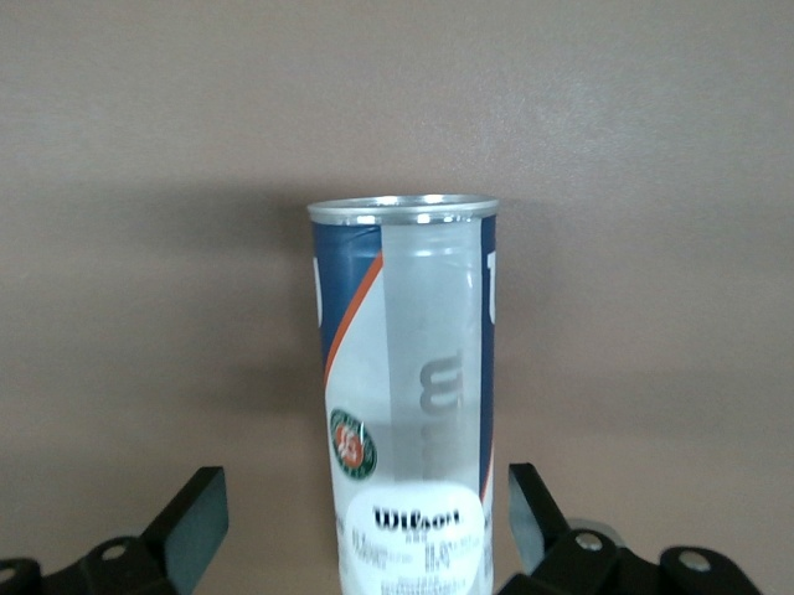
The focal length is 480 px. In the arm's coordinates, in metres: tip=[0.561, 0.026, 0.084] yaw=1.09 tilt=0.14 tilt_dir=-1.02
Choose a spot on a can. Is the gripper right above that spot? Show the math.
Can: pixel (403, 263)
Where the gripper would land: (374, 444)
Error right in the picture ≈ 0.012 m
Error up in the picture ≈ 0.070 m
Picture right, in the arm's axes = (cos(yaw), sin(yaw)) = (cos(1.09), sin(1.09)) = (0.462, 0.887)
Picture up, in the arm's axes = (-sin(yaw), cos(yaw)) = (-0.887, 0.462)
Move = error right * picture right + error up * picture up = 0.012 * (0.462, 0.887) + 0.070 * (-0.887, 0.462) = (-0.057, 0.043) m
Goal = tip + move = (0.561, 0.026) + (-0.057, 0.043) = (0.504, 0.069) m
Length of the move = sqrt((-0.057)^2 + 0.043^2) = 0.071 m
Lined up (within 0.02 m)? 0.071 >= 0.02, so no
